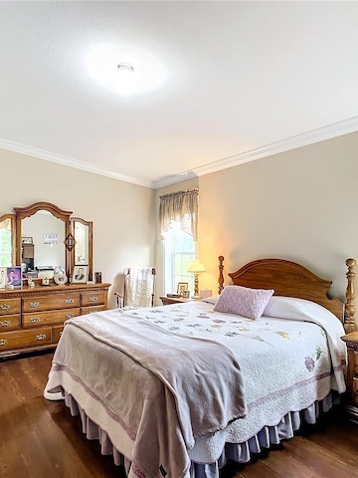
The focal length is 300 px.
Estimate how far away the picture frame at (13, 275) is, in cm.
395.3
